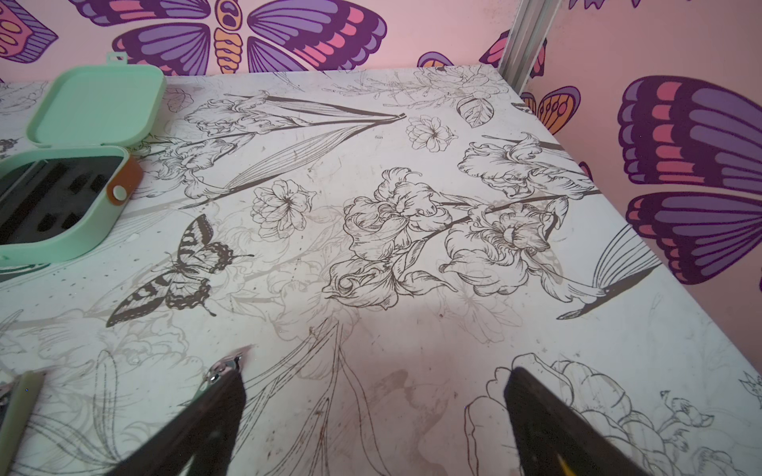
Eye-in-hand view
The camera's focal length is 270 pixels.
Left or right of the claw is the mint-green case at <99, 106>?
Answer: left
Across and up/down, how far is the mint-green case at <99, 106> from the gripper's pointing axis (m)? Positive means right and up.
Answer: (-0.28, 0.07)
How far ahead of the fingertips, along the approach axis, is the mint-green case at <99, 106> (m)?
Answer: 0.23
